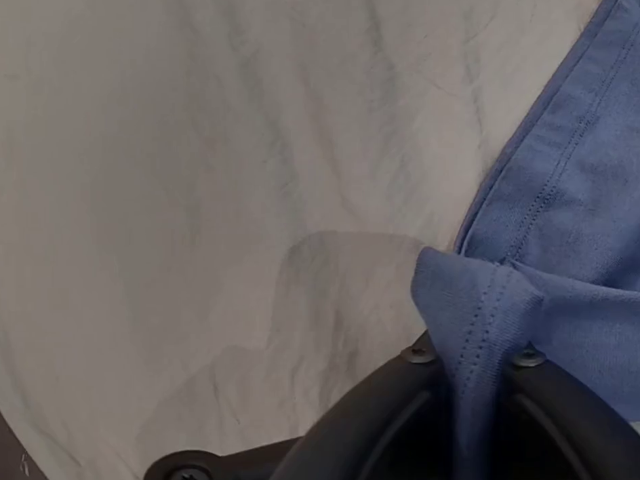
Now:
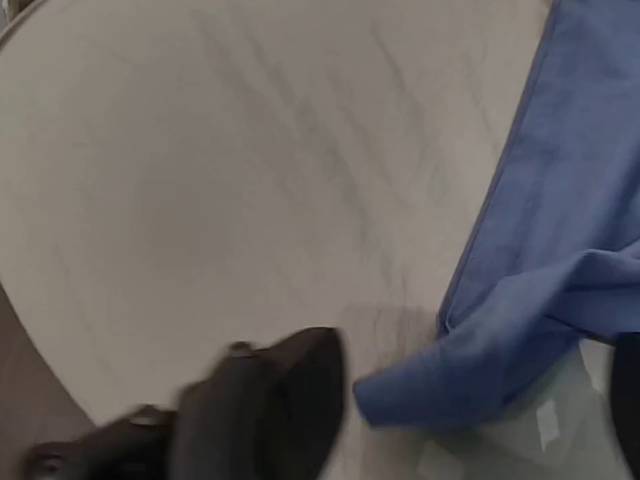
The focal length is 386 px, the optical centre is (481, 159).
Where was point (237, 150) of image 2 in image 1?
[164, 104]
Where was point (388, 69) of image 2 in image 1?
[367, 18]
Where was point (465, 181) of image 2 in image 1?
[436, 188]
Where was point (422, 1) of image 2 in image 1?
out of view
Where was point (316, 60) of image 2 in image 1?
out of view
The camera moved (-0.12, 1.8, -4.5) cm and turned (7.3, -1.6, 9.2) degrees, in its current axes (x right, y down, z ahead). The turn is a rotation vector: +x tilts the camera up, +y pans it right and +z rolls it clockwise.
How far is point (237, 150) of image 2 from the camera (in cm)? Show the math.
In image 1: (164, 104)
Lens distortion: too large to triangulate
Estimated depth ≈ 16.5 cm
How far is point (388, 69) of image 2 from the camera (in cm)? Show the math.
In image 1: (367, 18)
Lens distortion: too large to triangulate
Estimated depth ≈ 21.7 cm
